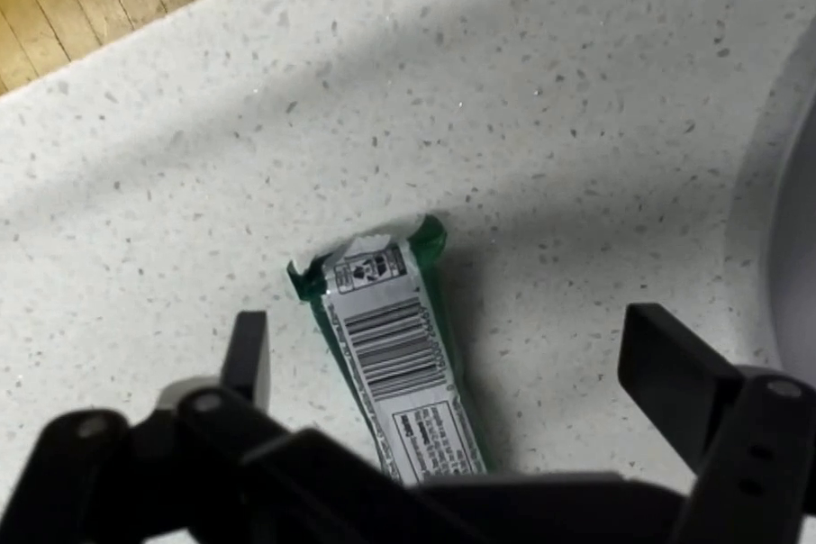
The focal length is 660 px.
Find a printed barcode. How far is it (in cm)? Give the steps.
Location: (398, 353)
Opposite edges: (357, 362), (433, 338)
Span in pixels = √((433 - 357)² + (362 - 338)²) = 80 px
True span ≈ 2.6 cm
Depth = focal length · true span / span in pixels = 660 · 2.6 / 80 = 21.4 cm
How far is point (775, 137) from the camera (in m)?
0.21
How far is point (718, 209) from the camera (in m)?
0.22
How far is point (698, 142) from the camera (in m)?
0.21
